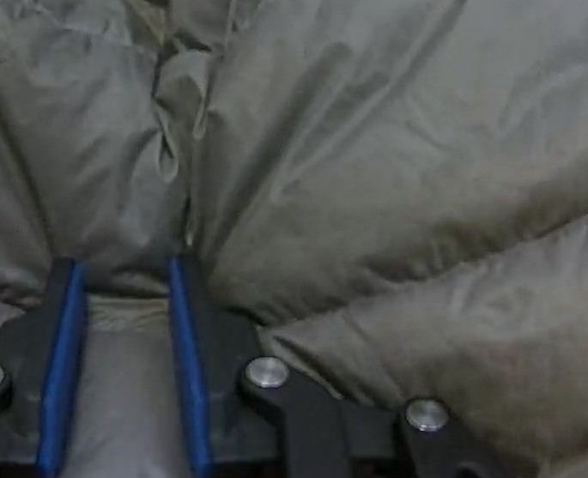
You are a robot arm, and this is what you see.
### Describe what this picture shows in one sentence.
A black gripper with blue pads on its fingers is held over quilted, puffy grey-brown fabric with creases and stitched seams.

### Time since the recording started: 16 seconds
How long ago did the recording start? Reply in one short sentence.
The recording started 16 seconds ago.

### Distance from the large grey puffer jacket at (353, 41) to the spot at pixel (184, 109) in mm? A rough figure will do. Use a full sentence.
The straight-line distance between the spot at pixel (184, 109) and the large grey puffer jacket at (353, 41) is 42 mm.

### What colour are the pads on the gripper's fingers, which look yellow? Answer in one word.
Blue

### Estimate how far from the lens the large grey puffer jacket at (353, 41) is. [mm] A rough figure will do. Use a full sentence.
The distance from the camera to the large grey puffer jacket at (353, 41) is 109 mm.

